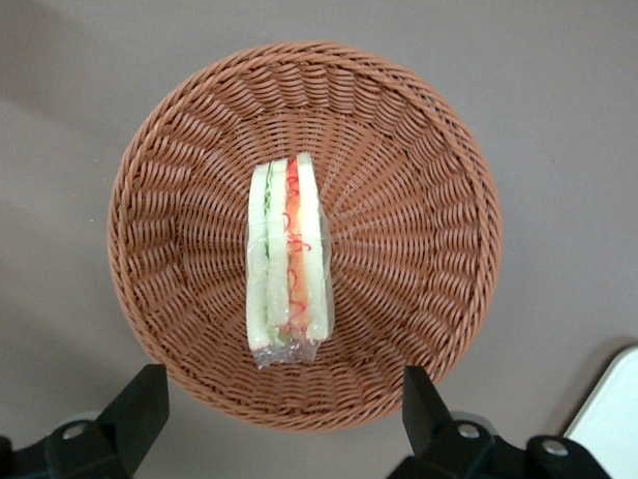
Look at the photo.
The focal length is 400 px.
The sandwich at pixel 287,253 vs point 200,285: is the first one farther from the camera?
A. Yes
B. No
Answer:
B
What is the distance between the camera and the reddish-brown woven basket at pixel 418,249?
A. 13.1 inches
B. 2.9 inches
C. 7.9 inches
D. 4.8 inches
Answer:
A
Tell me the distance from the viewpoint to the cream tray at pixel 615,402.
A. 23.4 inches
B. 14.1 inches
Answer:
B
Distance of the reddish-brown woven basket at pixel 418,249 relative to point 356,210?
A. 3.6 inches
B. 2.4 inches
Answer:
B
